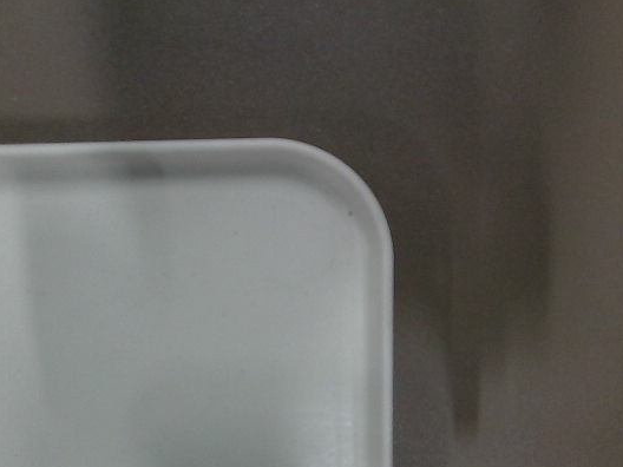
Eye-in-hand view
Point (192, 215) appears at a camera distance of 6.4 in.
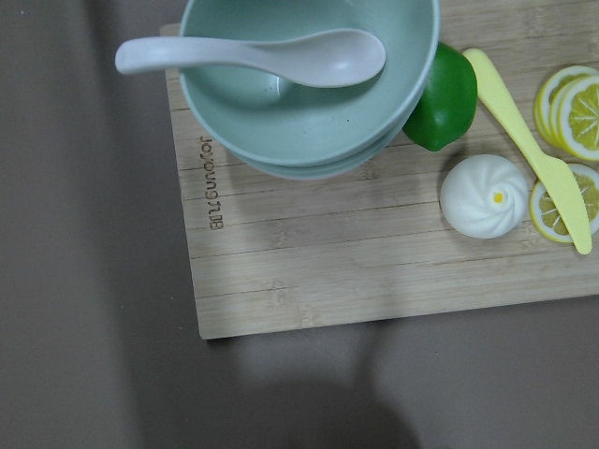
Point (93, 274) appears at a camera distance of 13.6 in.
